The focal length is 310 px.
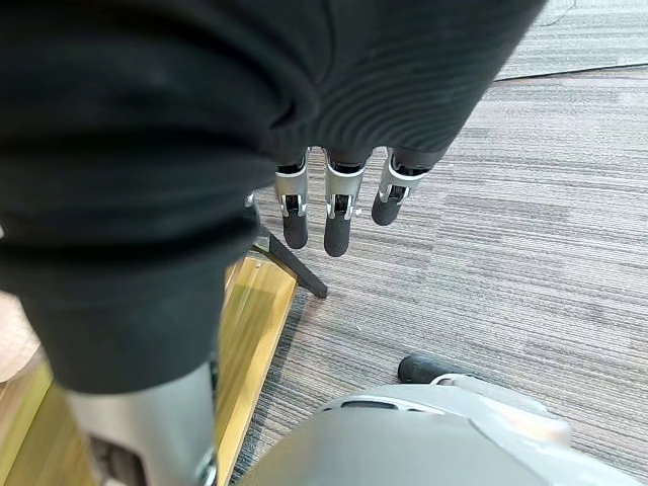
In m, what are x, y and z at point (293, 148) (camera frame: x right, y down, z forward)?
(-0.005, -0.025, 0.071)

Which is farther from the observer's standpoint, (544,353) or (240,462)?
(240,462)

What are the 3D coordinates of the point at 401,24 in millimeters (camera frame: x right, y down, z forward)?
(12, -33, 43)

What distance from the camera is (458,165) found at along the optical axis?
619 mm

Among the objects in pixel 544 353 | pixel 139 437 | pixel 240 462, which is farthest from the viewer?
pixel 240 462

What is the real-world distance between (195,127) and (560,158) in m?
0.71

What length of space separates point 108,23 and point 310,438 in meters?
0.12

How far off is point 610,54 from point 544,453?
33.11 inches

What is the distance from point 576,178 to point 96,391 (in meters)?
0.71

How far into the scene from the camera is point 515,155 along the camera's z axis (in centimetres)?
58.5

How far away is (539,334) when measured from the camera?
0.47m

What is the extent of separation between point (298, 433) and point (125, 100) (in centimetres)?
11.9

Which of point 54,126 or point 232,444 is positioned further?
point 232,444

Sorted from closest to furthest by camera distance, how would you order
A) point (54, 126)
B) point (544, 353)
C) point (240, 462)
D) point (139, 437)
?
point (54, 126), point (139, 437), point (544, 353), point (240, 462)

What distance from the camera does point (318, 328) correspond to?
1.956 ft

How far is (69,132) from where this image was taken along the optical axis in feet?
0.11

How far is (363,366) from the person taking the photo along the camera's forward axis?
0.54m

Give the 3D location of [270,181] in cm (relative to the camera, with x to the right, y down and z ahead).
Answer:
(-0.9, -1.5, 6.2)

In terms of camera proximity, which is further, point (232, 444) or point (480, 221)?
point (480, 221)

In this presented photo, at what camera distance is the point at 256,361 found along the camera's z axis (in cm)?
51.1

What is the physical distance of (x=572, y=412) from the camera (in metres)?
0.42

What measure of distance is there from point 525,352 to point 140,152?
57.7cm

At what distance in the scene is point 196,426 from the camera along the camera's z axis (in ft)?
0.20
